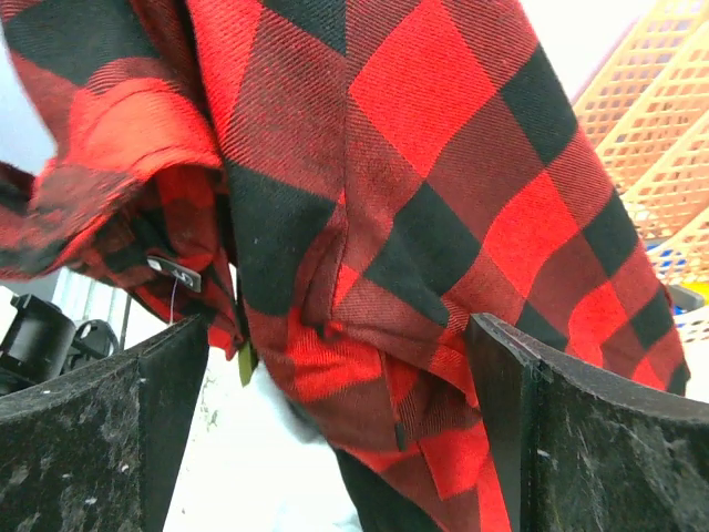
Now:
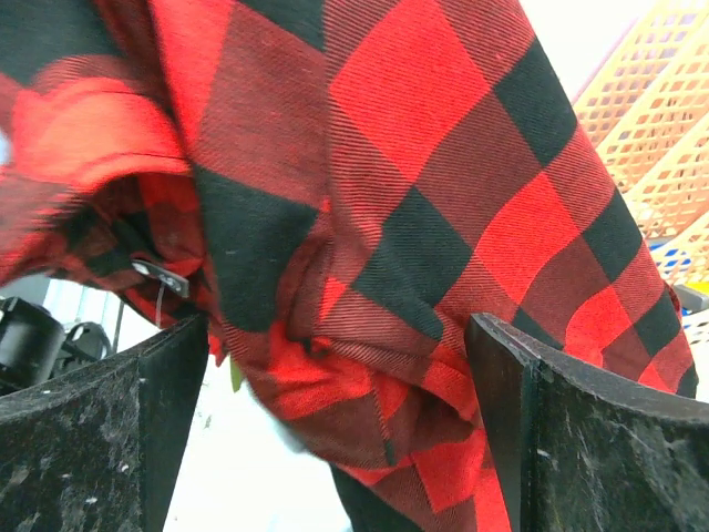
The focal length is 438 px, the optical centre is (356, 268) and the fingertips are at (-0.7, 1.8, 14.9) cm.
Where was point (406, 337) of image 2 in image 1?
[414, 323]
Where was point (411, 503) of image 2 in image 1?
[419, 490]
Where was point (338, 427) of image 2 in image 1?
[351, 410]
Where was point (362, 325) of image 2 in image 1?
[374, 311]
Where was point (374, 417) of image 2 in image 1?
[385, 401]
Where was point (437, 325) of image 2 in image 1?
[443, 312]
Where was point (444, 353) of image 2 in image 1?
[451, 338]
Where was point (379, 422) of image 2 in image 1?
[390, 406]
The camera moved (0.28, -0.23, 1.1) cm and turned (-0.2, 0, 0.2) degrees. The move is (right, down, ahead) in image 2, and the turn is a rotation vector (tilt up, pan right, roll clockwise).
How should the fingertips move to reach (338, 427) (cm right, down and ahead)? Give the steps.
Match in image 1: (351, 410)
Lens distortion: small
Without the rotation = (351, 410) rotated by (0.2, 0, -0.2) degrees = (351, 408)
Shift in y = 408 - 427 = -19 px
Pixels from centre = 408 - 268 = 140 px
Depth = (focal length * move down - pixels from centre * move ahead) / shift = (438 * (-0.23) - 140 * 1.1) / (-19) = (-100.74 - 154) / (-19) = -254.74 / (-19) = 13.4 cm
Right of the camera = (x - centre x) * depth / focal length = (338 - 356) * 13.4 / 438 = -0.6 cm
Down from the camera = (y - centre y) * depth / focal length = (427 - 268) * 13.4 / 438 = 4.9 cm
From the fingertips = (right, down, depth) - fingertips = (-0.6, 4.9, 13.4) - (-0.7, 1.8, 14.9) = (0.1, 3.1, -1.5) cm
Between the fingers? maybe
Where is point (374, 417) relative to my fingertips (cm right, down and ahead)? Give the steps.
Match in image 1: (385, 401)
Lens distortion: small
Without the rotation = (385, 401) rotated by (0.2, 0, -0.2) degrees = (385, 399)
Shift in y = 399 - 417 = -18 px
Pixels from centre = 399 - 268 = 131 px
Depth = (focal length * move down - pixels from centre * move ahead) / shift = (438 * (-0.23) - 131 * 1.1) / (-18) = (-100.74 - 144.1) / (-18) = -244.84 / (-18) = 13.6 cm
Right of the camera = (x - centre x) * depth / focal length = (374 - 356) * 13.6 / 438 = 0.6 cm
Down from the camera = (y - centre y) * depth / focal length = (417 - 268) * 13.6 / 438 = 4.6 cm
From the fingertips = (right, down, depth) - fingertips = (0.6, 4.6, 13.6) - (-0.7, 1.8, 14.9) = (1.3, 2.8, -1.3) cm
Between the fingers? maybe
